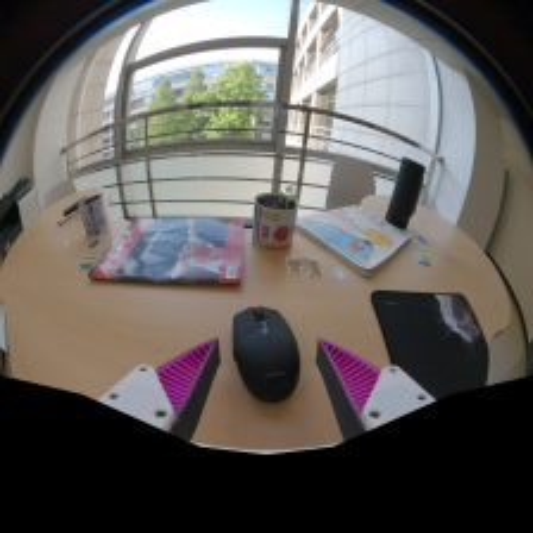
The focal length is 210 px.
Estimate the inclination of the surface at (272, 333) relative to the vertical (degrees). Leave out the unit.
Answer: 80
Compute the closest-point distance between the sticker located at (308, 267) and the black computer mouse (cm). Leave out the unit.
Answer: 10.5
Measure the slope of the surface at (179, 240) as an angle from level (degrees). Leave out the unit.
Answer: 1
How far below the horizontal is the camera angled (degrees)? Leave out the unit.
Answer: 39
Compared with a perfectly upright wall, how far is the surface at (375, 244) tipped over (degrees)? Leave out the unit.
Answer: 90
